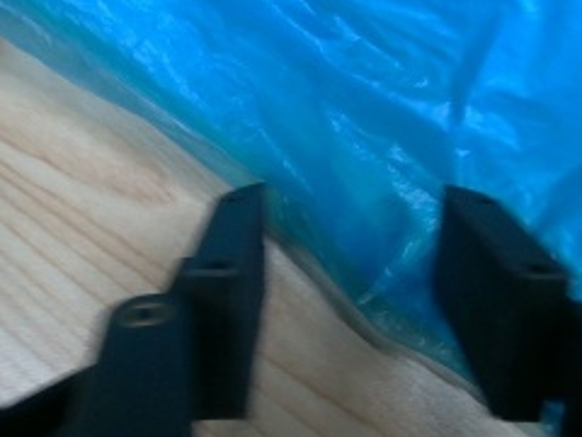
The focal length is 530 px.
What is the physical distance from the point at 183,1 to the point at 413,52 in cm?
4.8

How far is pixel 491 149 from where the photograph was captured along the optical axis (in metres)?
0.105

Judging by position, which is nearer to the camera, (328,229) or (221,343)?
(221,343)

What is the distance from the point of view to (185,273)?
0.235 ft

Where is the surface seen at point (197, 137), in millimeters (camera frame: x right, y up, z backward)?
(-20, 18, -115)

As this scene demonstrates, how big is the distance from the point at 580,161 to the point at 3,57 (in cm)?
12.8

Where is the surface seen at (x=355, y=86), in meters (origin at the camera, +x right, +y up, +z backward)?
(0.013, 0.026, -0.103)

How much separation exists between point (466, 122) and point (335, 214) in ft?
0.114

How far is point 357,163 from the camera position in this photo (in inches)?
3.87

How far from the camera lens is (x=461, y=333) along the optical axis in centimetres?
8.6

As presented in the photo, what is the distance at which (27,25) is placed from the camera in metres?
0.119

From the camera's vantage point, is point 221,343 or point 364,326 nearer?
point 221,343

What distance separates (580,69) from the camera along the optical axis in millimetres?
132

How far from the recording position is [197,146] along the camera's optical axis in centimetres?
11.6

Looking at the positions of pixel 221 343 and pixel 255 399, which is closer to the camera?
pixel 221 343

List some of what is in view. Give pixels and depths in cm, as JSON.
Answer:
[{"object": "blue bin liner", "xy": [466, 98], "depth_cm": 10.8}]

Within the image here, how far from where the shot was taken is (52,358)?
105mm

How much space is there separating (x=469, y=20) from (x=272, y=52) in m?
0.054
